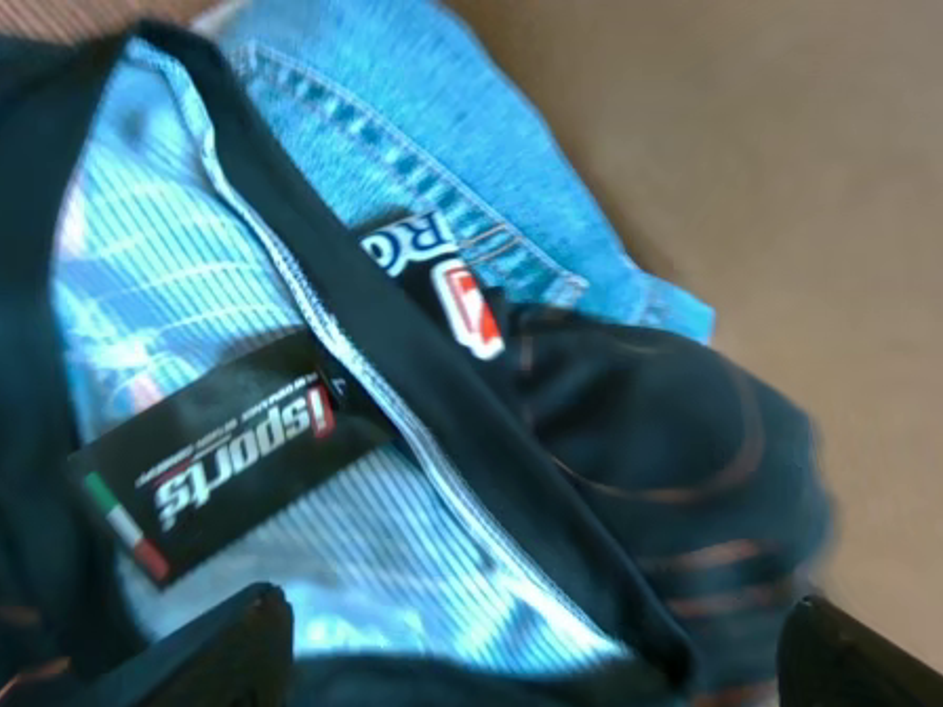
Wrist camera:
1. Gripper-to-lined fabric near (171, 297) alignment offset, please. (Unit: cm) Answer in a sentence.
To face the lined fabric near (171, 297) head-on, the hand should translate 7 centimetres left and 3 centimetres up.
2. Compute the distance along the gripper's forward axis from the finger tips to the lined fabric near (171, 297). (Unit: cm) Answer in a sentence.
Looking down the gripper's axis, the fingertips are behind the lined fabric near (171, 297) by 6 centimetres.
3. fingertips to the small dark tag near (186, 476), forward component along the tool axis only in cm? Answer in a sentence.
Projected onto the approach axis, the distance from the fingertips to the small dark tag near (186, 476) comes to 4 centimetres.
4. Where is the small dark tag near (186, 476) left-right relative to the gripper fingers, and how far in cm? Answer in a sentence.
The sideways correction needed to align the end effector with the small dark tag near (186, 476) is 7 centimetres left.
5. find the forward offset of the cloth near (546, 430) from the fingertips along the approach axis
(Unit: cm) Answer in a sentence.
The axial distance from the jaws to the cloth near (546, 430) is 6 centimetres.
